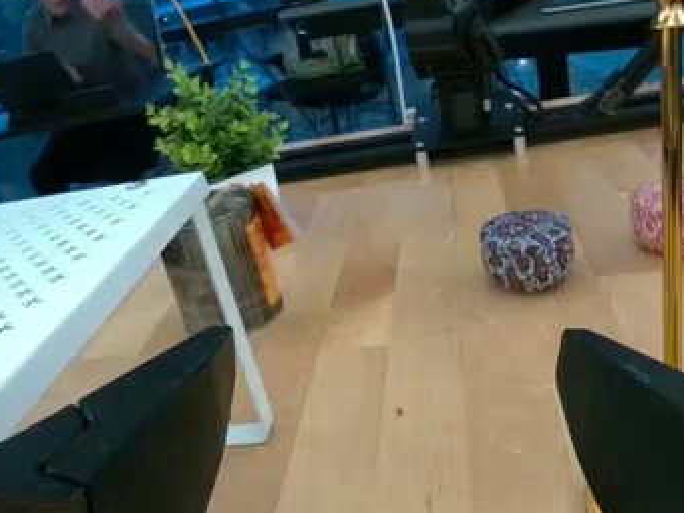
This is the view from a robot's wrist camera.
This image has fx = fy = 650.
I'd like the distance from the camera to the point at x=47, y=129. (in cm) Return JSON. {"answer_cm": 214.5}
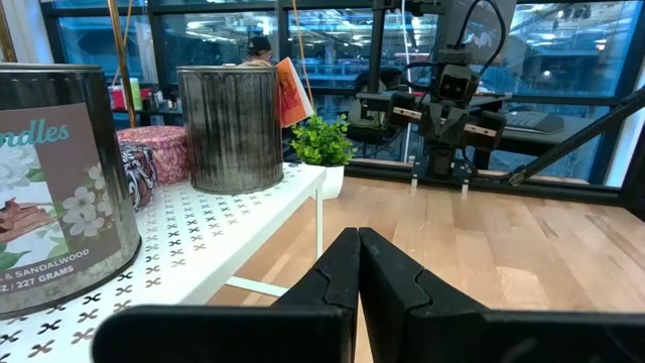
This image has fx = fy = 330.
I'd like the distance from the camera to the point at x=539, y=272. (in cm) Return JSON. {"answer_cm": 43.2}
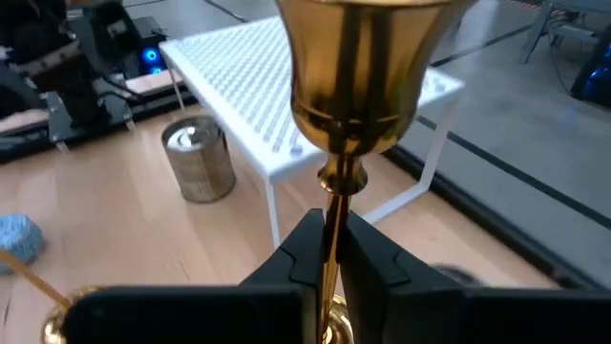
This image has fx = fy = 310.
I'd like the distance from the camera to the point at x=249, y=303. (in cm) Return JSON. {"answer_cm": 3.4}
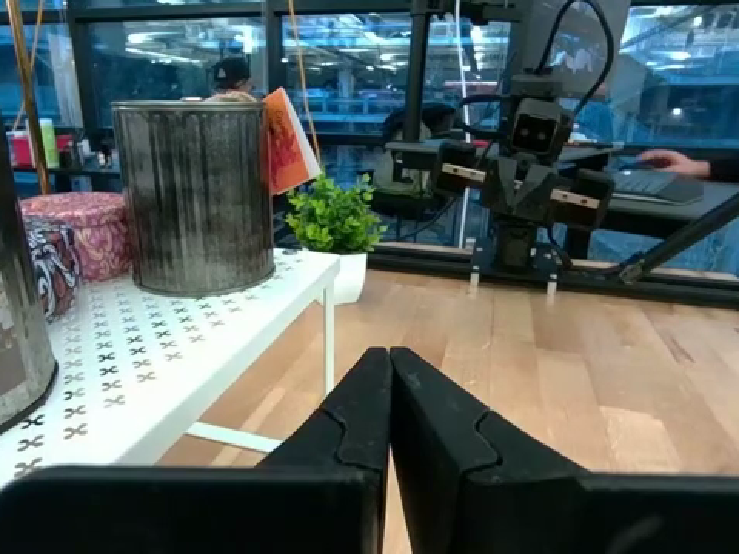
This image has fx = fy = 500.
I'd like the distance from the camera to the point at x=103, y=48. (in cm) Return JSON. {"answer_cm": 348.4}
